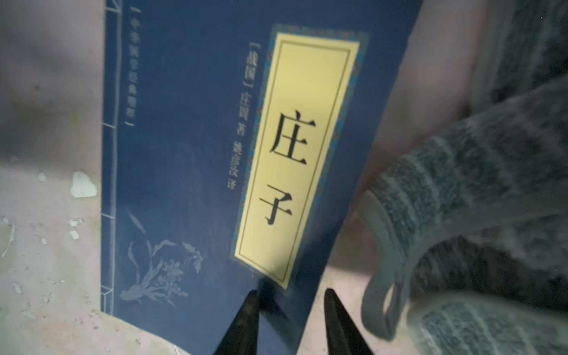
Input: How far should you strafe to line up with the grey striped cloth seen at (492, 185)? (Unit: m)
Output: right by 0.074
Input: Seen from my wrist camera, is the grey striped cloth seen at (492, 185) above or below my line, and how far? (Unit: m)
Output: up by 0.055
